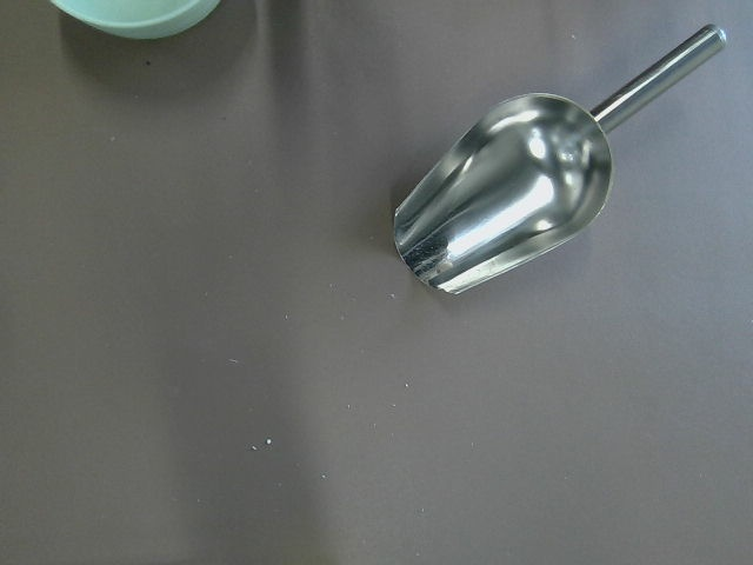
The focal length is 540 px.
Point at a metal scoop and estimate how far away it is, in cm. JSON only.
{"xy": [505, 194], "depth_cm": 36.3}
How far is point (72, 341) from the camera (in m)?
0.374
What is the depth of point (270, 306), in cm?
37.9
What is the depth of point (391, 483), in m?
0.380
